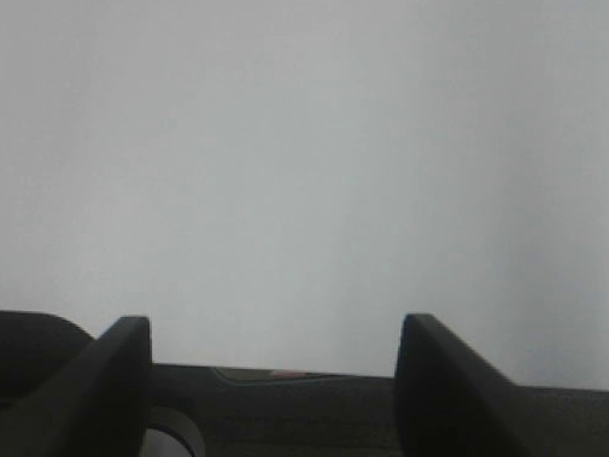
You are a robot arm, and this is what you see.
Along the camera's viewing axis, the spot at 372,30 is 0.37 m out.
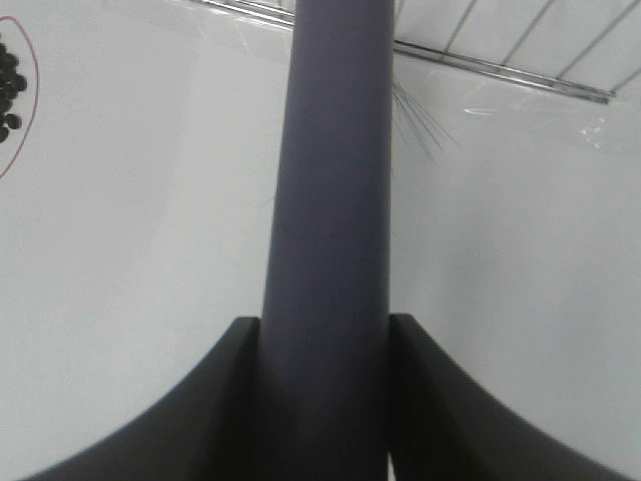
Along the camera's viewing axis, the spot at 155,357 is 0.31 m out.
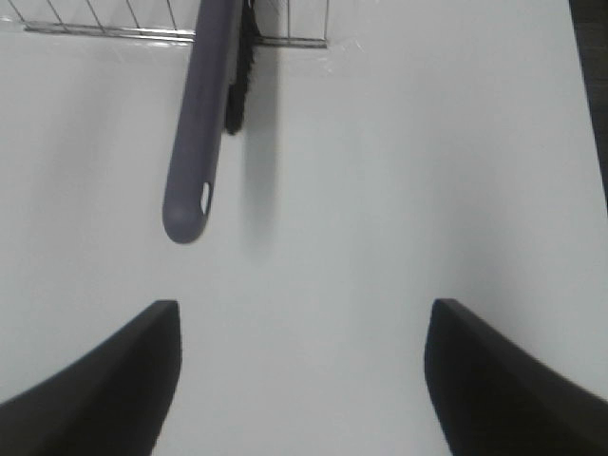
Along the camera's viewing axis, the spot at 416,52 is 0.49 m out.
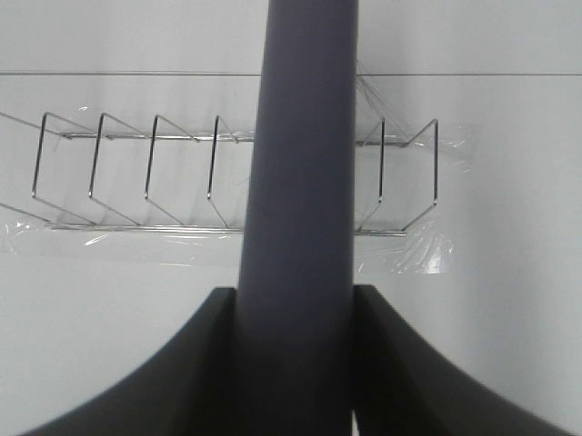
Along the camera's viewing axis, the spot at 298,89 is 0.12 m out.
